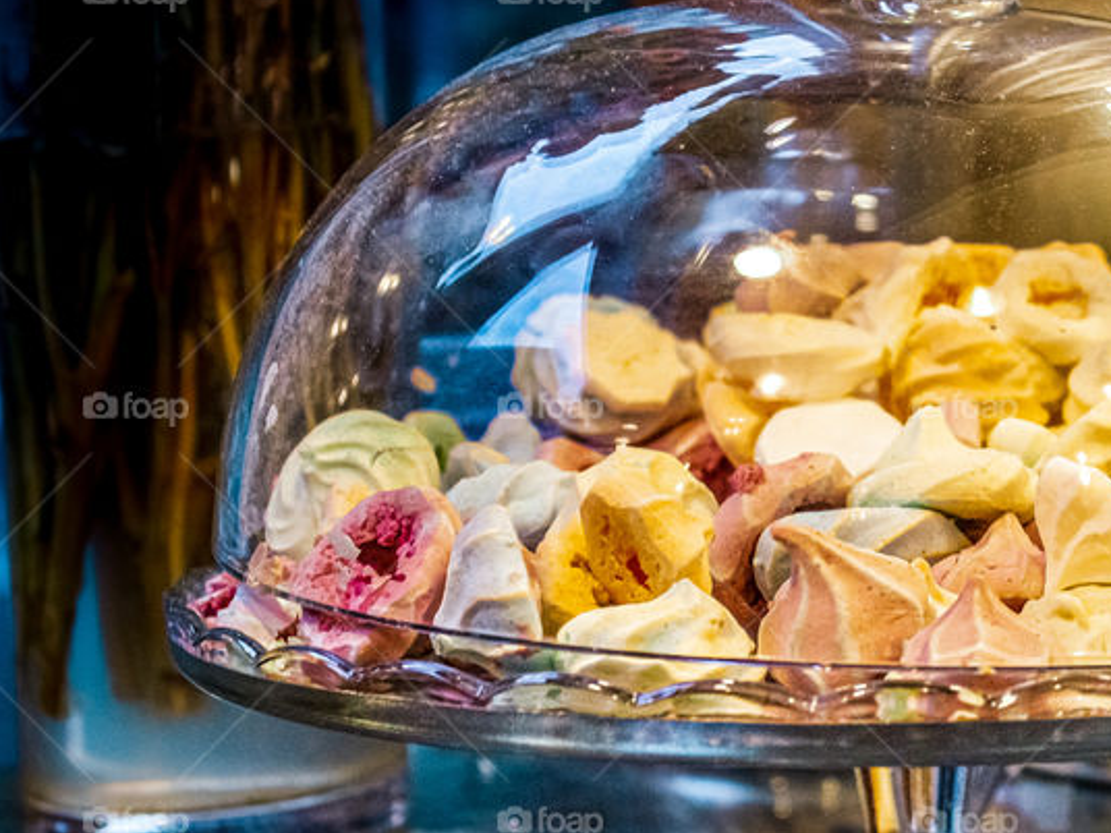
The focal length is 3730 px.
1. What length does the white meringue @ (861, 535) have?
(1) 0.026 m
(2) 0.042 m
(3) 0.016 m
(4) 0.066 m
2
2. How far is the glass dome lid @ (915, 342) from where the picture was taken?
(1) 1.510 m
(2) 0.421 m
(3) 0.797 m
3
